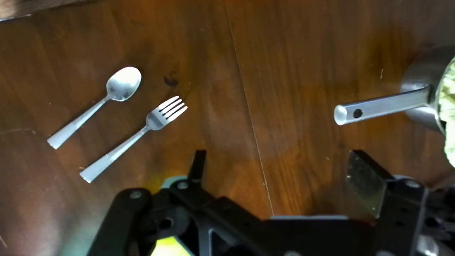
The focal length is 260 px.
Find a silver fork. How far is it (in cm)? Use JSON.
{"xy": [163, 115], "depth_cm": 37.4}
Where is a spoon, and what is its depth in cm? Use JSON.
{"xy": [123, 82], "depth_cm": 34.4}
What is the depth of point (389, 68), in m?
0.41
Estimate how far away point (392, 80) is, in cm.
41.1
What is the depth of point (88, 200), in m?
0.39
